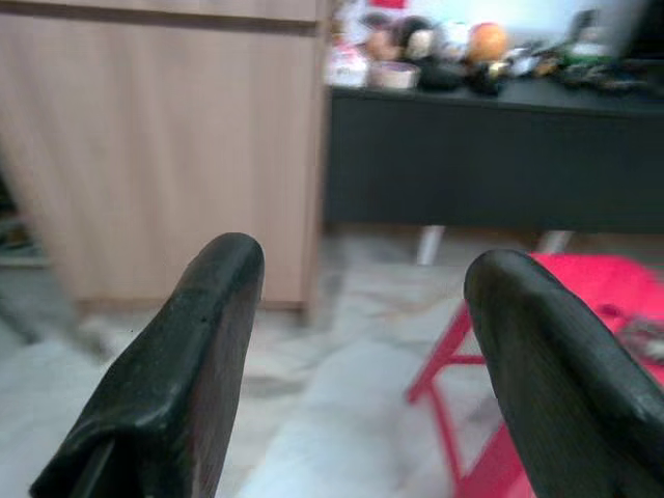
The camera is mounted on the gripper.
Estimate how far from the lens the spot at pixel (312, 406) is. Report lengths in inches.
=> 35.7 inches.
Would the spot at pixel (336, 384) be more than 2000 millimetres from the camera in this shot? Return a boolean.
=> False
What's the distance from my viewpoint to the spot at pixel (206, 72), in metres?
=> 0.671 metres.
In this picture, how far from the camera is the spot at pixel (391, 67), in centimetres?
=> 91.7 centimetres.
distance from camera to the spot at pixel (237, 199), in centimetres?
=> 82.6 centimetres.
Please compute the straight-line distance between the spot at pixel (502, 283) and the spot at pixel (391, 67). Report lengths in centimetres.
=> 92.0 centimetres.
